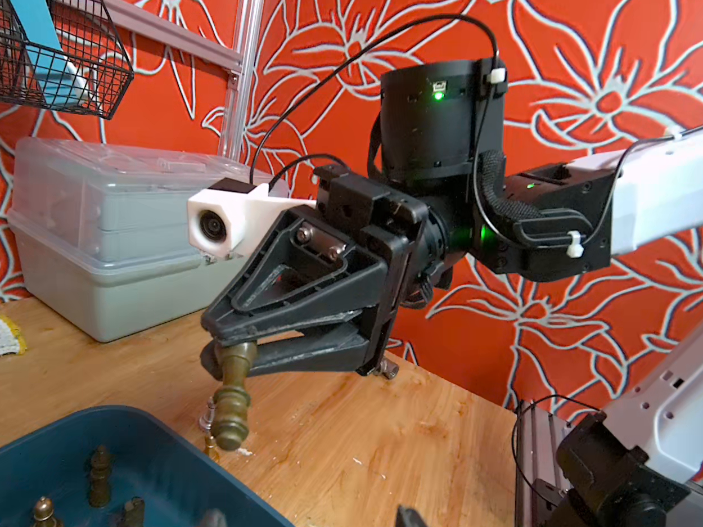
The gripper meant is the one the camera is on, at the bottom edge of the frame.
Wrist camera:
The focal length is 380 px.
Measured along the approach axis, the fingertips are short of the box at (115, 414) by 8.0 inches.
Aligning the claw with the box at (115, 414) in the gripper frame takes 6.7 inches left and 5.6 inches down.
